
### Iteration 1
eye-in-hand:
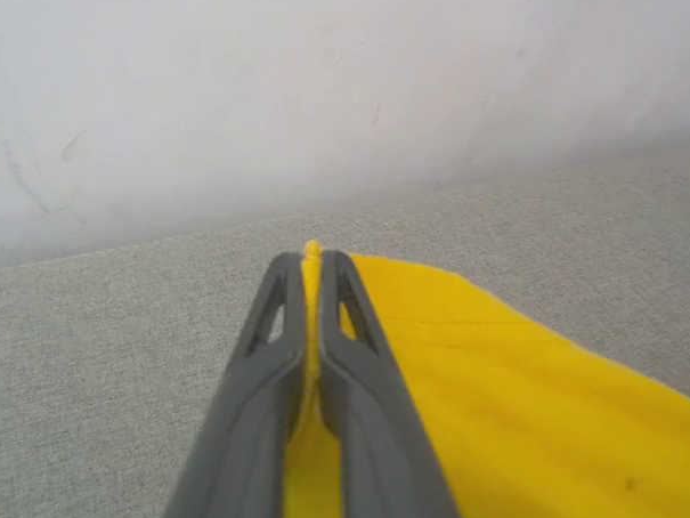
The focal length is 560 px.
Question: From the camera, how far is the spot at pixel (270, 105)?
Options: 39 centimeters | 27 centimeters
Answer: 39 centimeters

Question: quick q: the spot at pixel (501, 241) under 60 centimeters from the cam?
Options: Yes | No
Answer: Yes

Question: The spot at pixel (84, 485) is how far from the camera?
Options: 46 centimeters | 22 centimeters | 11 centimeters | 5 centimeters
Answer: 22 centimeters

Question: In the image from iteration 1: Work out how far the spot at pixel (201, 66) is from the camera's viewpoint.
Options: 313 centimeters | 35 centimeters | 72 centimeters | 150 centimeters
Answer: 35 centimeters

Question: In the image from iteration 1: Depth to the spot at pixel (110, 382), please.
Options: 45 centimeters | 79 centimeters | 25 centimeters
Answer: 25 centimeters


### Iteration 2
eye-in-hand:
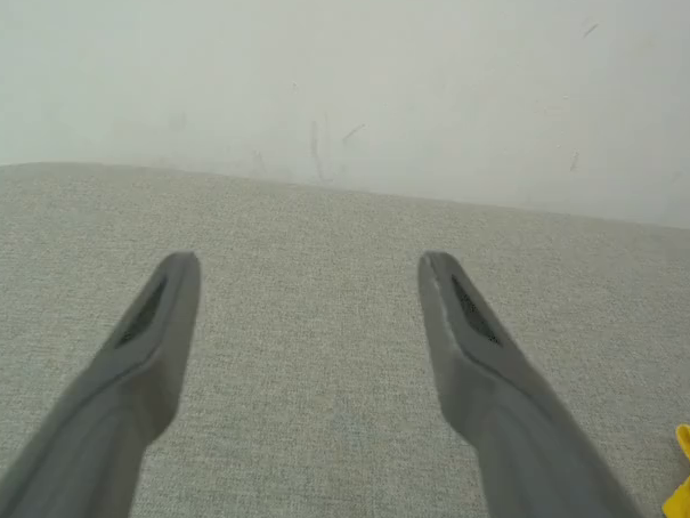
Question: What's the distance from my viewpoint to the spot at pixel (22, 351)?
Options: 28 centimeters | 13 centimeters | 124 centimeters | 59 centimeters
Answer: 28 centimeters

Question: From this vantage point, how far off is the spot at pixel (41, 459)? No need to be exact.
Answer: 6 centimeters.

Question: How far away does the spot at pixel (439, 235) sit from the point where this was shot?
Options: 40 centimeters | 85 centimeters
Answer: 40 centimeters

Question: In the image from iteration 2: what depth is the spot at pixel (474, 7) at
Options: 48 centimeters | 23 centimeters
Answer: 48 centimeters

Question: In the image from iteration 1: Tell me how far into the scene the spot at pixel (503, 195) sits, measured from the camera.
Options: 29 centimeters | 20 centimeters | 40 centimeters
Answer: 40 centimeters

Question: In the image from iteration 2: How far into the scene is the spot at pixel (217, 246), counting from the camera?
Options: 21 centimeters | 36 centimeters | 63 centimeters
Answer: 36 centimeters

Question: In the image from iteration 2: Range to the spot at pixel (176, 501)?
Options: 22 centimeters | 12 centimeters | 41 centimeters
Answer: 22 centimeters

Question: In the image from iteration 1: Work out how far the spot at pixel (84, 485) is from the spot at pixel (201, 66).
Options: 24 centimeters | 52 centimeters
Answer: 24 centimeters

